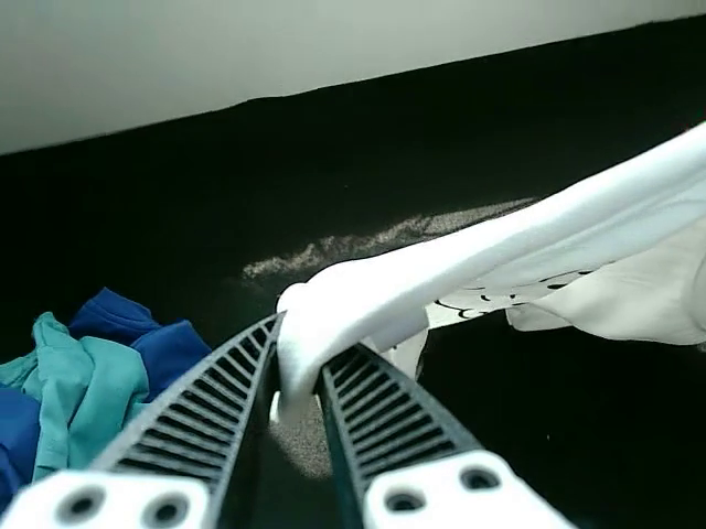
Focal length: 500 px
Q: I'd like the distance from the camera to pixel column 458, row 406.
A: 384 mm
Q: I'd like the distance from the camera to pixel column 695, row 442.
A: 344 mm
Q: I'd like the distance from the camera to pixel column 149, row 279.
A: 497 mm
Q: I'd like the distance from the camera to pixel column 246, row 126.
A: 597 mm
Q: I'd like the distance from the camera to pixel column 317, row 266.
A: 472 mm
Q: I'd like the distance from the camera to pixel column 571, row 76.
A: 549 mm
